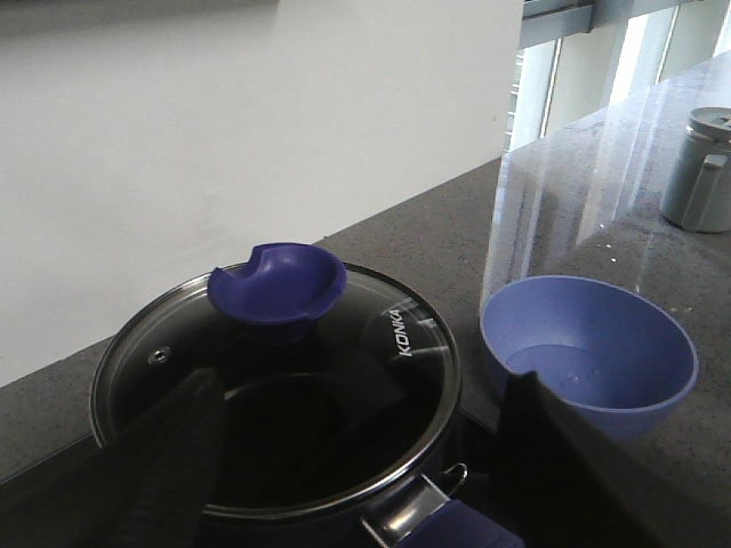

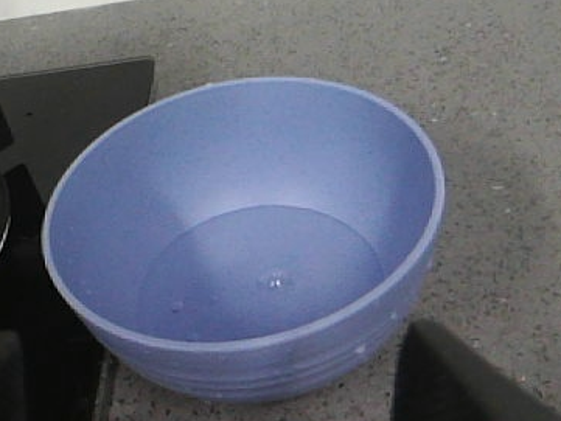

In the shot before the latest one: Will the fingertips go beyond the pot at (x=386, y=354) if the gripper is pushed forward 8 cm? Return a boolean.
false
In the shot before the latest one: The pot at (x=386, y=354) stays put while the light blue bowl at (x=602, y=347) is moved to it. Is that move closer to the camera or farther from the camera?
closer
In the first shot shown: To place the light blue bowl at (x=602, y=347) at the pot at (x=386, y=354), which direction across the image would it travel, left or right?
left
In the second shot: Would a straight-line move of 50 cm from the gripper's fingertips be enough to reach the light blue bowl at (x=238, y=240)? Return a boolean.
true
